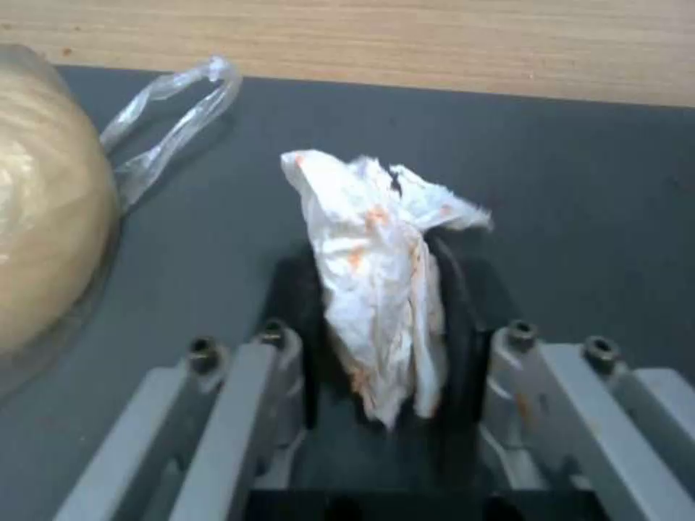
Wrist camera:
which one closer to camera, the surface at (144, 32) or the beige ball at (43, 202)?
a: the surface at (144, 32) b: the beige ball at (43, 202)
b: the beige ball at (43, 202)

Do you think the surface at (47, 51) or the surface at (524, 205) is closer to the camera?
a: the surface at (524, 205) b: the surface at (47, 51)
a: the surface at (524, 205)

which is nearer, the surface at (455, 108) or the surface at (386, 35)
a: the surface at (386, 35) b: the surface at (455, 108)
b: the surface at (455, 108)

How far from the camera would you say the surface at (671, 121) is?
a: 26.8 centimeters b: 17.3 centimeters
b: 17.3 centimeters

Compute the depth of the surface at (79, 370) in camera coordinates.
a: 22.6 centimeters b: 15.2 centimeters c: 10.2 centimeters d: 33.7 centimeters
c: 10.2 centimeters

